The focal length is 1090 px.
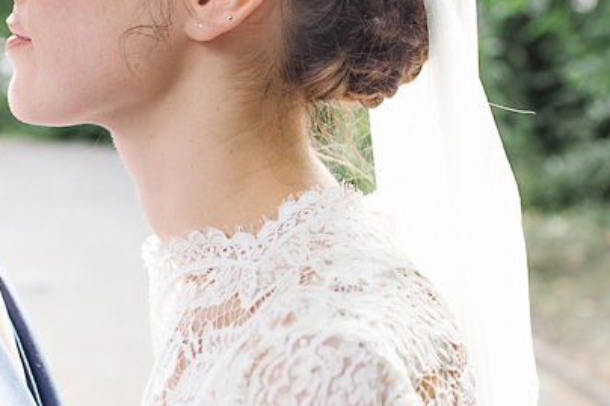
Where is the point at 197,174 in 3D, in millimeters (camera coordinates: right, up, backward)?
(-164, 44, -1651)

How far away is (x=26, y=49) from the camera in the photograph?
1641 millimetres

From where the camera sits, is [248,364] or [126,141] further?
[126,141]

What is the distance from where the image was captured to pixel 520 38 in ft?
40.0

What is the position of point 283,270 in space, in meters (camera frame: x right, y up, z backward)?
(-0.03, -0.09, -1.47)

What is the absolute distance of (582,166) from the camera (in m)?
11.2

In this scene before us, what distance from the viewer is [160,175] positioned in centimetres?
168

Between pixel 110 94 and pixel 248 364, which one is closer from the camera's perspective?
pixel 248 364

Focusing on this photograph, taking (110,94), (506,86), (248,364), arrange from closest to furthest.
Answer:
(248,364), (110,94), (506,86)

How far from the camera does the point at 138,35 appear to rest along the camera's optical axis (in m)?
1.57

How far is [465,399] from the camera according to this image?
1.49 m

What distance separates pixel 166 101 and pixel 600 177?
10.0 meters

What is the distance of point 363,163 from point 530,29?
8210 mm

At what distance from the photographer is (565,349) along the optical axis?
23.3ft

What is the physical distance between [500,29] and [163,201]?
1079 cm

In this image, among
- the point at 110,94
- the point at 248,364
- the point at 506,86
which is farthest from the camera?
the point at 506,86

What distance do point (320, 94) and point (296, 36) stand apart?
0.38 feet

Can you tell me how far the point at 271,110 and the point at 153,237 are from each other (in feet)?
1.05

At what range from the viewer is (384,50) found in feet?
5.57

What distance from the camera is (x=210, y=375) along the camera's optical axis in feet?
4.65

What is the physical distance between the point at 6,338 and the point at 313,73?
0.60 m

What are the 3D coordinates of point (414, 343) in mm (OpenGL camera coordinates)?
(136, -176, -1365)
